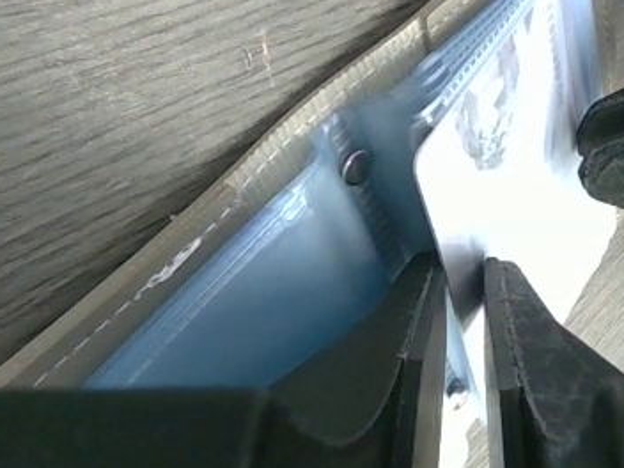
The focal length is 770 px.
1. 7 inches — is point (410, 77) closer than that to the camera? (yes/no)
yes
2. Can you tell me which is farther away, point (362, 401) or point (520, 257)?
point (520, 257)
3. Looking at this photo, what's the depth of point (243, 146) (inches)?
4.7 inches
4. Point (321, 256) closer than point (309, 371)? (yes/no)
no
5. Estimate depth: point (75, 298). Measure in inches.
4.3 inches
